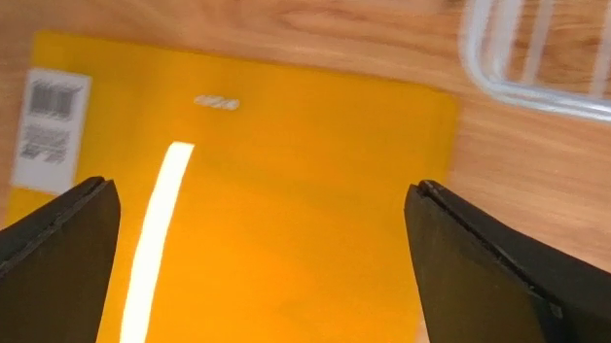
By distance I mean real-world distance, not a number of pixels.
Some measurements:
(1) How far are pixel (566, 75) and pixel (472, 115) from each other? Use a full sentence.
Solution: Pixel (566, 75) and pixel (472, 115) are 48 mm apart.
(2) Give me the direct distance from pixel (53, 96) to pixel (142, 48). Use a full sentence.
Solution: The distance from pixel (53, 96) to pixel (142, 48) is 61 mm.
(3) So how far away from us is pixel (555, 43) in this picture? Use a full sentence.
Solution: From where the picture was taken, pixel (555, 43) is about 310 mm away.
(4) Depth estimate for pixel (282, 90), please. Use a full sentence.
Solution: In this image, the depth of pixel (282, 90) is roughly 336 mm.
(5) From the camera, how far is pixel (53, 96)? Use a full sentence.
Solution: The picture puts pixel (53, 96) at a depth of 355 mm.
